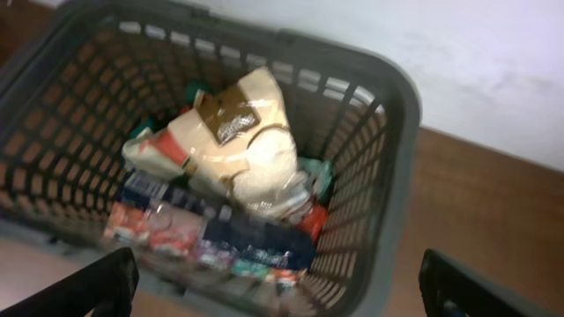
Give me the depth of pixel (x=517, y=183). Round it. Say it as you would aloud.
fifty-seven centimetres
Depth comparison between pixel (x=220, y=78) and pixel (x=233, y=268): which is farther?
pixel (x=220, y=78)
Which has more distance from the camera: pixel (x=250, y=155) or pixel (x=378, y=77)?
pixel (x=250, y=155)
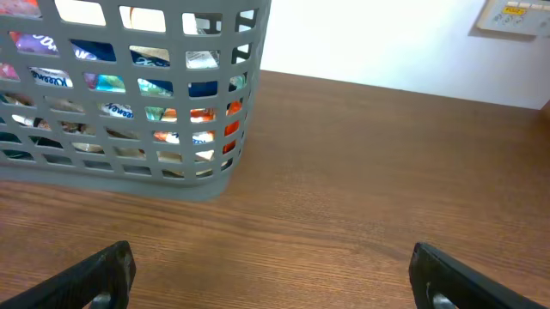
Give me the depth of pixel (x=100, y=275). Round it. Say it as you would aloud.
eight centimetres
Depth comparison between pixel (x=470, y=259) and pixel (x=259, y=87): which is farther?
pixel (x=259, y=87)
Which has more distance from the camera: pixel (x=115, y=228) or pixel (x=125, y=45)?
pixel (x=115, y=228)
